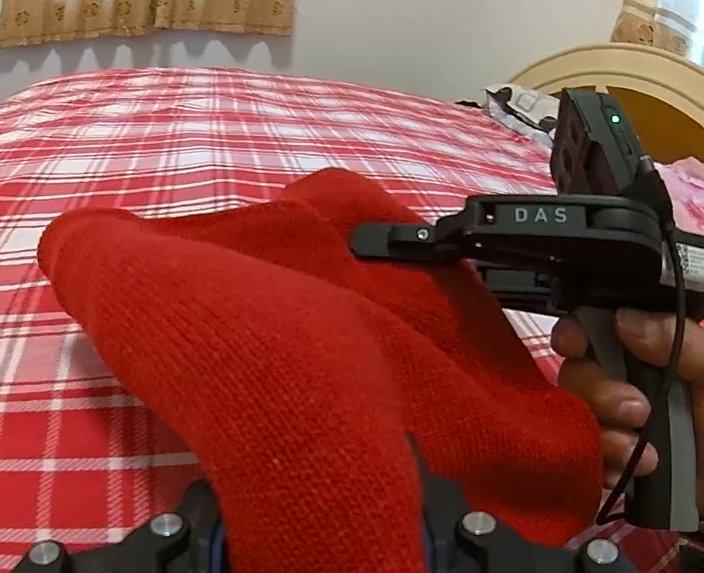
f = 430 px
far object point column 167, row 362 vs point column 52, row 192 - Point column 52, row 192
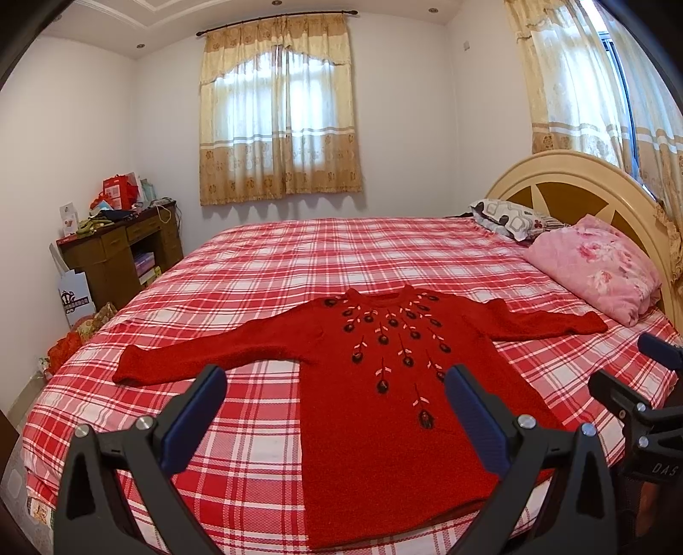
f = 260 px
far object point column 135, row 246 vs point column 425, row 270 - Point column 135, row 246
